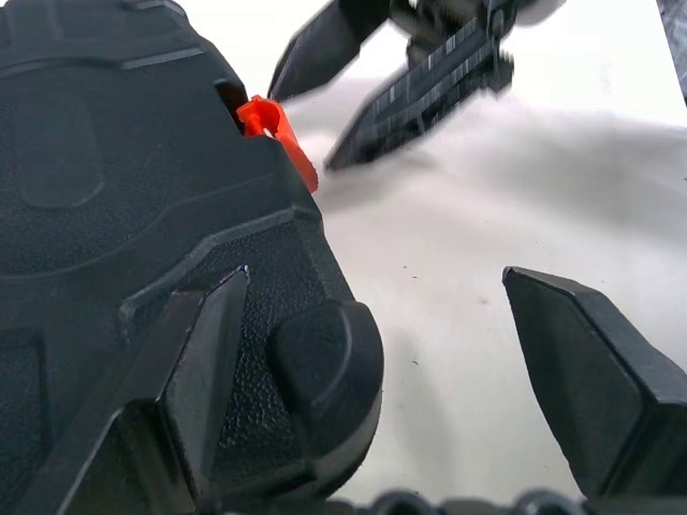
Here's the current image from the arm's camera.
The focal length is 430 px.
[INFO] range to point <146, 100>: 5.8 inches
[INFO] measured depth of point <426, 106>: 6.0 inches
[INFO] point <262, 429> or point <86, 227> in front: Point <262, 429>
